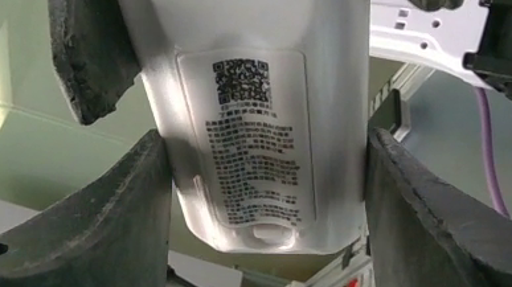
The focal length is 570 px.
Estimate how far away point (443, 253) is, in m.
0.07
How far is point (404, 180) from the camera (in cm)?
10.3
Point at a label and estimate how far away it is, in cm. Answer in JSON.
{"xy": [244, 82], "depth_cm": 11.5}
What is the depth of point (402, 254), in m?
0.09
